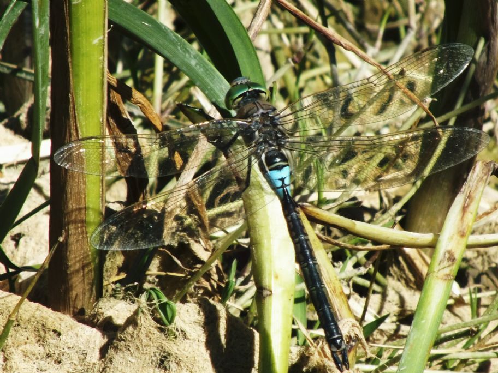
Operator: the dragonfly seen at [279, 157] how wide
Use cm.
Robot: 8.6 cm
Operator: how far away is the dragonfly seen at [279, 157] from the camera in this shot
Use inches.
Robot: 7.1 in
